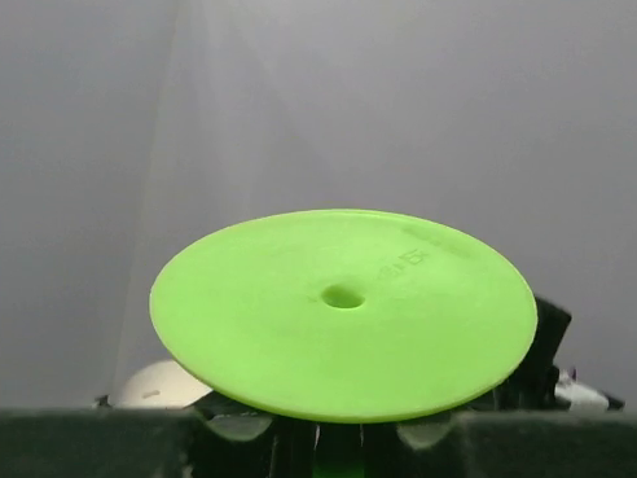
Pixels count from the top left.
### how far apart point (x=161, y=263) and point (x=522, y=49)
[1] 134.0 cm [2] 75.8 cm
2

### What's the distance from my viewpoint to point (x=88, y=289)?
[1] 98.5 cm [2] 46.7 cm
1

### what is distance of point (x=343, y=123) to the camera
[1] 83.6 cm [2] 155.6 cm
1

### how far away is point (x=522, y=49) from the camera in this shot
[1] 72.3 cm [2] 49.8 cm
1

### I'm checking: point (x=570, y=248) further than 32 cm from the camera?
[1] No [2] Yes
2

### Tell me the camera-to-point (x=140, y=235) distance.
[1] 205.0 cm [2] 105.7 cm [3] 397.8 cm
2

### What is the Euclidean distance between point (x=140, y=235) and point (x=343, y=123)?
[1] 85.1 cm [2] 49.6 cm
2

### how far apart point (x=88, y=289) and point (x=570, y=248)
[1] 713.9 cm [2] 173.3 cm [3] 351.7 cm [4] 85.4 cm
4

